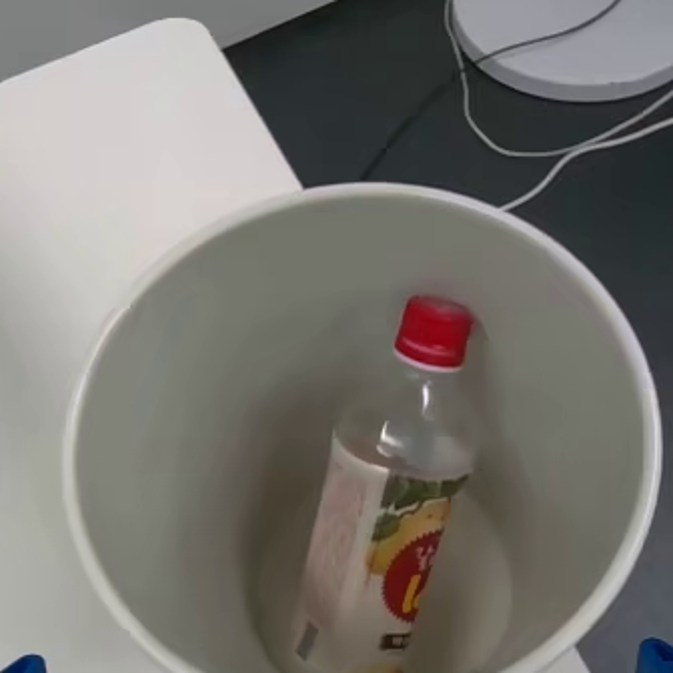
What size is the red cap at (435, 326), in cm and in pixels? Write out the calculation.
Actual size ≈ 3.1 cm
Endpoints: (425, 366), (443, 300)
Apparent size = √((443 − 425)² + (366 − 300)²) = 68 px
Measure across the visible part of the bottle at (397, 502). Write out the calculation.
Actual size ≈ 6.0 cm
Endpoints: (325, 480), (447, 518)
Apparent size = √((447 − 325)² + (518 − 480)²) = 128 px
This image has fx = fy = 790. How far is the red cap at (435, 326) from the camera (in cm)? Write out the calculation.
Depth = focal length × actual size / apparent size = 790 × 3.1 / 68 = 36.0 cm
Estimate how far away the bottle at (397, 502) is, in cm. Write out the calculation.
Depth = focal length × actual size / apparent size = 790 × 6.0 / 128 = 37.0 cm
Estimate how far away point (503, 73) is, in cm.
167.8
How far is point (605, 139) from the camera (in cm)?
160.0
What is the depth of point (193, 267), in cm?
31.9
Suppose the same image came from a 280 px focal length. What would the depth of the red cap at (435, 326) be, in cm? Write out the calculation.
Depth = focal length × actual size / apparent size = 280 × 3.1 / 68 = 12.8 cm
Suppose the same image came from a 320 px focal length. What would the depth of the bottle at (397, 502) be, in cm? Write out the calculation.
Depth = focal length × actual size / apparent size = 320 × 6.0 / 128 = 15.0 cm
